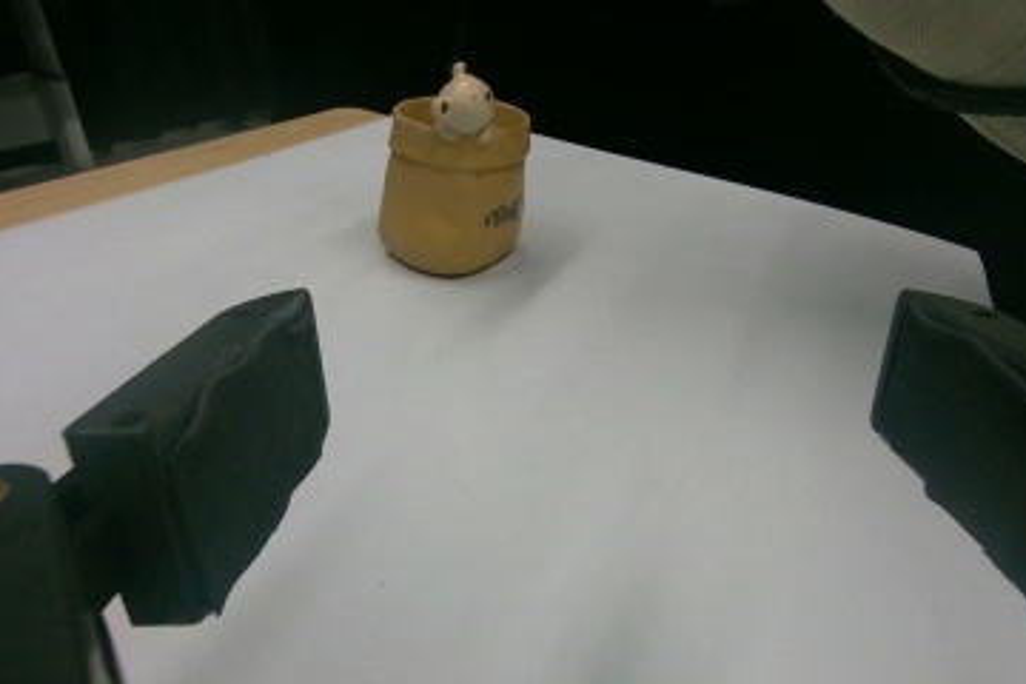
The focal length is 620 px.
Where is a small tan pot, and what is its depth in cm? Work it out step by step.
Pixel: (451, 178)
Opposite edges: (386, 181), (522, 194)
Span in pixels = √((522 − 386)² + (194 − 181)²) = 137 px
True span ≈ 7.2 cm
Depth = focal length × true span ÷ span in pixels = 620 × 7.2 ÷ 137 = 32.6 cm
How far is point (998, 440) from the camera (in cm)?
7.4
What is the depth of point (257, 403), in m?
0.070
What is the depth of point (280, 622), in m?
0.171
